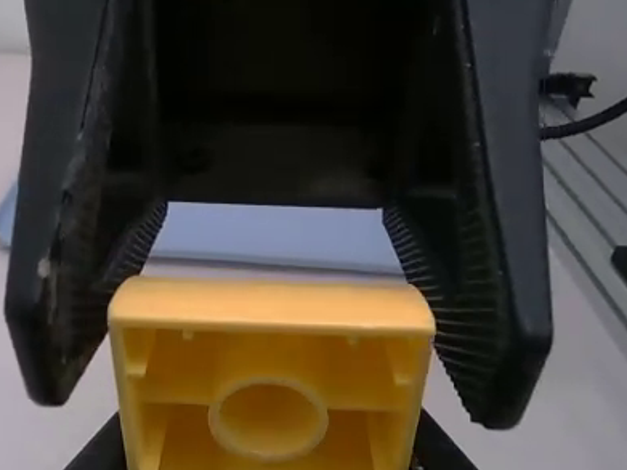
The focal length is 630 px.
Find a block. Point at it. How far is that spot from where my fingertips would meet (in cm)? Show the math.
Where the fingertips would meet: pixel (265, 427), depth: about 9.5 cm
Block: pixel (271, 395), depth: about 6.6 cm
Forward = object depth - fingertip depth = 6.6 - 9.5 = -2.9 cm
Right of the fingertips: about 0.1 cm
Down from the fingertips: about -1.4 cm
Distance = sqrt(forward^2 + right^2 + down^2) = sqrt((-2.9)^2 + 0.1^2 + (-1.4)^2) = 3.2 cm
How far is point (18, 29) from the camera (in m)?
0.865
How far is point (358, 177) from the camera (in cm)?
13.1
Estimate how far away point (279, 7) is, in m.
0.112
